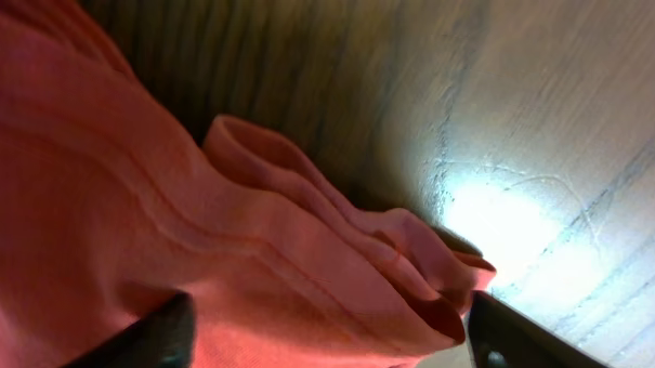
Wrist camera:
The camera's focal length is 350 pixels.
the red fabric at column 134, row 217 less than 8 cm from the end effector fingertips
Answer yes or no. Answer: Yes
